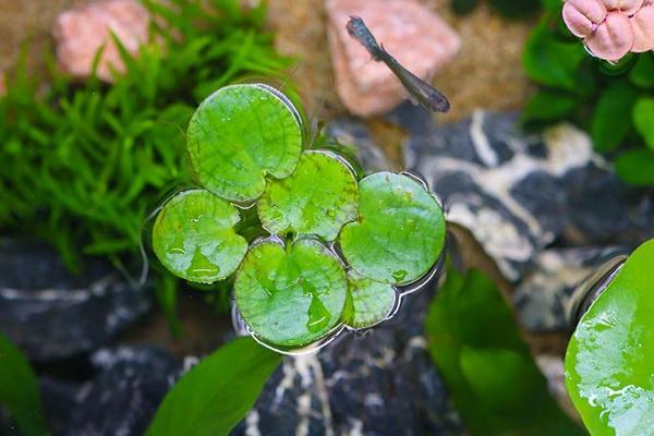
| lens-to-aquatic plant rosette located at x=295, y=223 distance | 0.225 metres |
| lens-to-yellow-green leaf patch located at x=290, y=291 distance | 0.221 metres |
| lens-to-pixel x=295, y=174 distance | 0.228 metres |
| lens-to-pixel x=146, y=288 distance | 0.304 metres |
| lens-to-green lily pad leaf located at x=243, y=140 distance | 0.227 metres |
